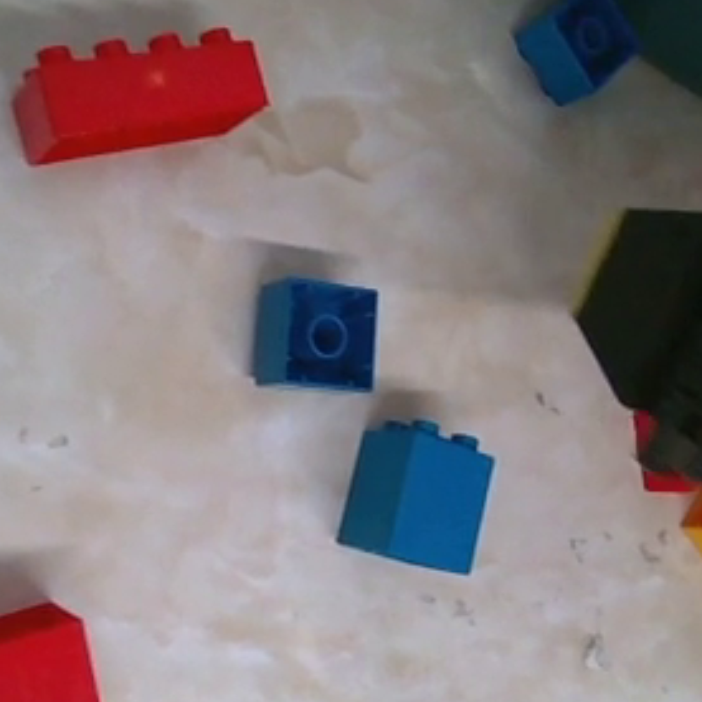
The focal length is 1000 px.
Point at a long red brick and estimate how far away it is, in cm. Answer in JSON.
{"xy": [140, 95], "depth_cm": 26.5}
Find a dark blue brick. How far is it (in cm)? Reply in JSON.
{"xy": [318, 333], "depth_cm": 30.5}
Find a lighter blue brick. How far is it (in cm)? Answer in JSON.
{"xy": [416, 495], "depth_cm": 30.2}
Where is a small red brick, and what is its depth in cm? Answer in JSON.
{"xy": [29, 698], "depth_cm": 24.5}
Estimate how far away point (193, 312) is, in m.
0.304
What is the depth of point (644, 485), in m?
0.387
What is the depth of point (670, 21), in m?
0.363
